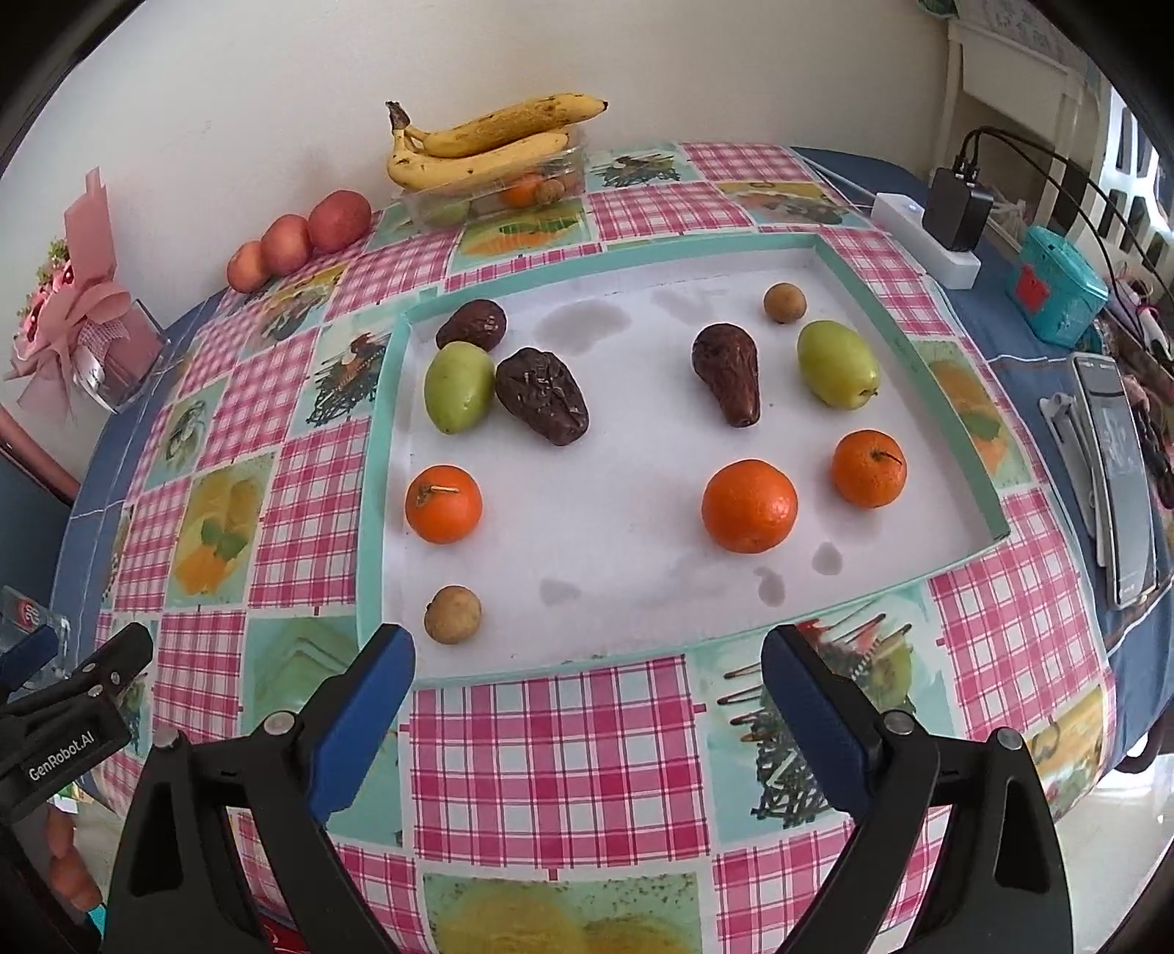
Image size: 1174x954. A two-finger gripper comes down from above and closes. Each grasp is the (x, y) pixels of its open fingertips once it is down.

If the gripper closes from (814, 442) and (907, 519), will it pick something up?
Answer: Yes

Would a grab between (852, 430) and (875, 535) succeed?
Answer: Yes

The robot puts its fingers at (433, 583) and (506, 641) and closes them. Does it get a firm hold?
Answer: Yes

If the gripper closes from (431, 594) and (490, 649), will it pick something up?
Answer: Yes

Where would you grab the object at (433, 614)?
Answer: [[423, 588], [513, 638]]

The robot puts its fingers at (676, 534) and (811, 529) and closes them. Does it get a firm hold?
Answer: Yes

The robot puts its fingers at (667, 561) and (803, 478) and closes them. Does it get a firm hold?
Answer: Yes

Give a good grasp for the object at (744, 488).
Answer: [[679, 495], [809, 548]]

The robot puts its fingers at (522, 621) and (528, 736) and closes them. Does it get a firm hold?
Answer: Yes

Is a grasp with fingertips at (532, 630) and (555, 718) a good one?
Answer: Yes

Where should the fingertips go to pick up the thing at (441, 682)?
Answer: [[539, 643], [549, 705]]

